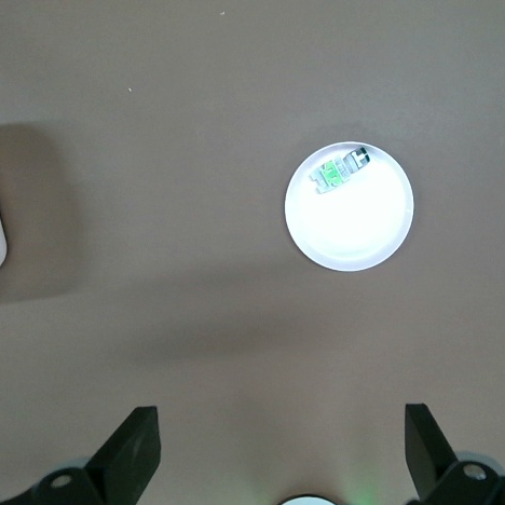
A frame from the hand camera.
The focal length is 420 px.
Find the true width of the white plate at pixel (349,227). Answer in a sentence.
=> The white plate at pixel (349,227) measures 185 millimeters across.
